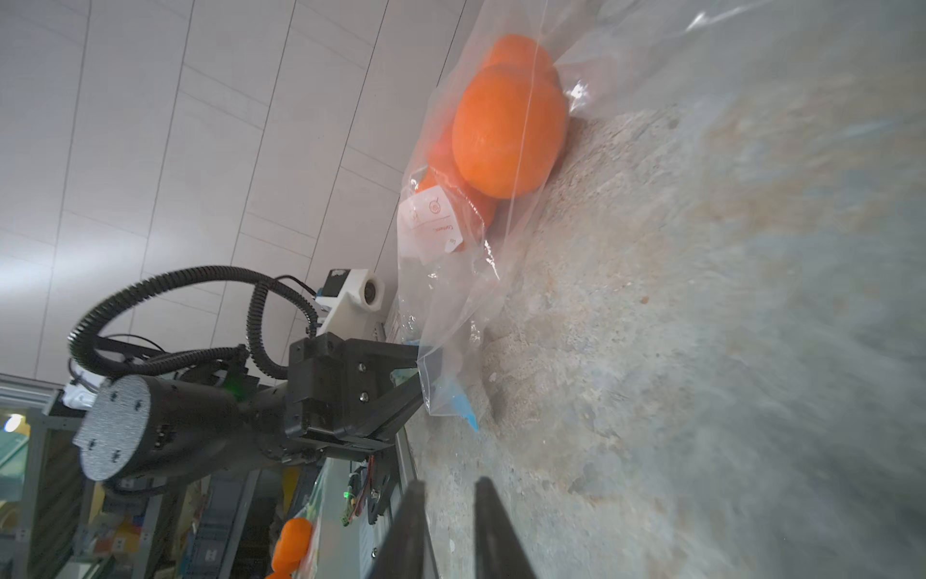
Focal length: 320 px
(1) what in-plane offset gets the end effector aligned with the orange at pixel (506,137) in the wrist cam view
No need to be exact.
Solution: right 3 centimeters / up 8 centimeters
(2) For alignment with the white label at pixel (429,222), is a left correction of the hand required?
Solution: yes
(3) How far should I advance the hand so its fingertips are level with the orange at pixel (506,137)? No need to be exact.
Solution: 17 centimeters
